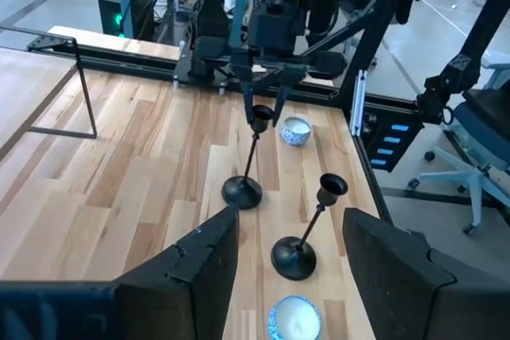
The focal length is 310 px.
* **fingertips → the corner candlestick holder located at (293,253) (millimetres):** 348
